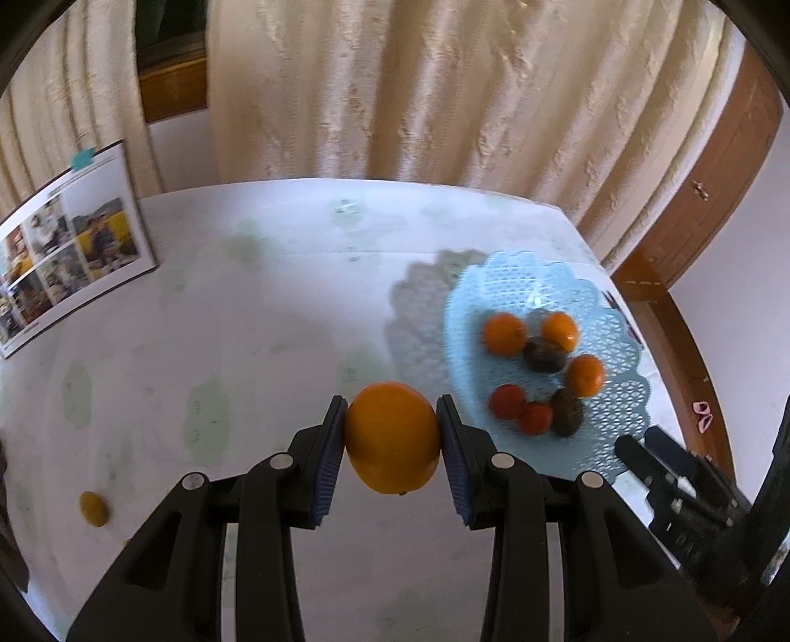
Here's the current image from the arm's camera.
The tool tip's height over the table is 8.8 cm.
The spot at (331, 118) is 4.7 cm above the table.
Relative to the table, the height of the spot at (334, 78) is 11.8 cm.
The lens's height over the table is 21.4 cm.
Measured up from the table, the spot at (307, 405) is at 0.0 cm.
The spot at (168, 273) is 0.0 cm above the table.
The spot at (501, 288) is 2.8 cm above the table.
